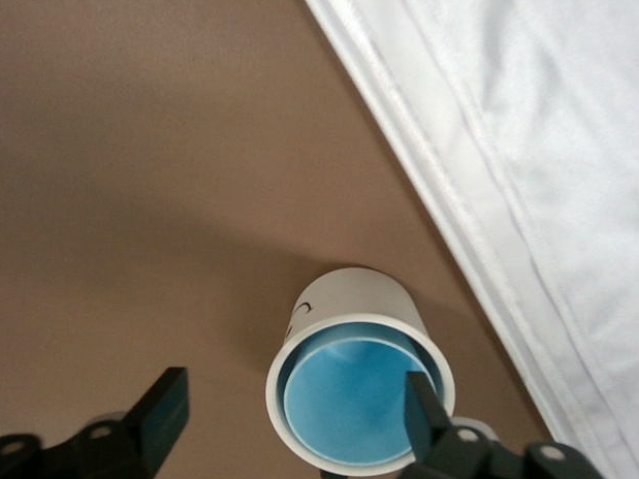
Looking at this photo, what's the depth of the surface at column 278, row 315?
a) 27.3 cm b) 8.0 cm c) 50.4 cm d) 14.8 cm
a) 27.3 cm

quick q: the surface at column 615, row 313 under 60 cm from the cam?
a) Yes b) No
a) Yes

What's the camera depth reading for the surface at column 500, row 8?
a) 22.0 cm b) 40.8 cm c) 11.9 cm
a) 22.0 cm

